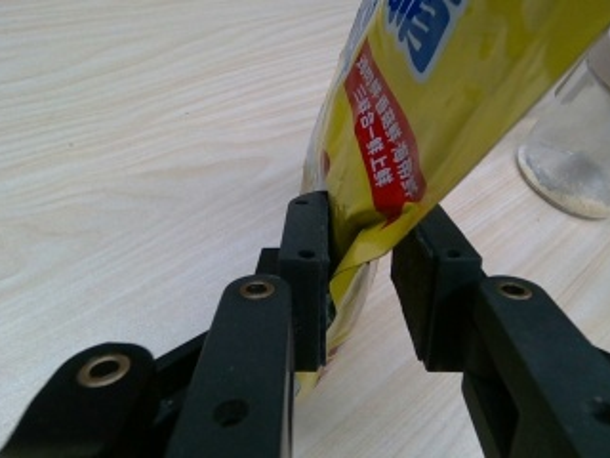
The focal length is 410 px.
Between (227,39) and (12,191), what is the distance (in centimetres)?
18.2

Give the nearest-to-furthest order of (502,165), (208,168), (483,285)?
(483,285) < (208,168) < (502,165)

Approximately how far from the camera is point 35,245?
18.2 centimetres

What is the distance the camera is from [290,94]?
0.280 m

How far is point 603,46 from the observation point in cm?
21.4

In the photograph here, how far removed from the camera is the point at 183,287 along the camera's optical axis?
18.2cm

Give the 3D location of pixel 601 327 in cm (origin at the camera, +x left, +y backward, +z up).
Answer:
(-15.9, -21.0, -5.3)

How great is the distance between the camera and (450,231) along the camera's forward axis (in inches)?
3.52

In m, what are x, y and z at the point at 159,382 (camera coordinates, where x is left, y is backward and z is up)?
(0.022, -0.064, -0.023)

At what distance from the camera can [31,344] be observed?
0.517ft

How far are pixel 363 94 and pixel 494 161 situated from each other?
228mm

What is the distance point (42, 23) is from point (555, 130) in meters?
0.333

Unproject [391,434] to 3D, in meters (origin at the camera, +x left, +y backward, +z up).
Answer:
(-0.034, -0.160, -0.081)

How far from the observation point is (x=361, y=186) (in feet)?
0.289

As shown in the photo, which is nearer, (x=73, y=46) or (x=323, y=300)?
(x=323, y=300)

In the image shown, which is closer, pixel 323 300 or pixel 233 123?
pixel 323 300

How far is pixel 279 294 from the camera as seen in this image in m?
0.073

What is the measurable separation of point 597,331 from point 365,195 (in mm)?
198

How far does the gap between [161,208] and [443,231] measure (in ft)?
0.501

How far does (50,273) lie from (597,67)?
0.288 meters

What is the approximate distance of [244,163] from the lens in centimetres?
23.3

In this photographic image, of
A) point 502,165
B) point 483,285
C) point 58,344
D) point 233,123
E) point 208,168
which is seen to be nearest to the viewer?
point 483,285
